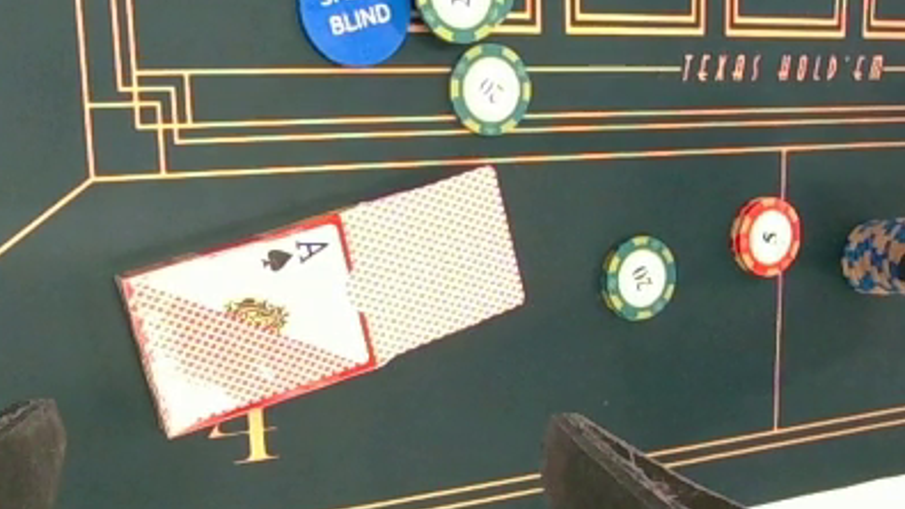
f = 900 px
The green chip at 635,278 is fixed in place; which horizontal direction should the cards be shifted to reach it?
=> Right
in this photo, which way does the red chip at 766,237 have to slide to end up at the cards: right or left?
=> Left
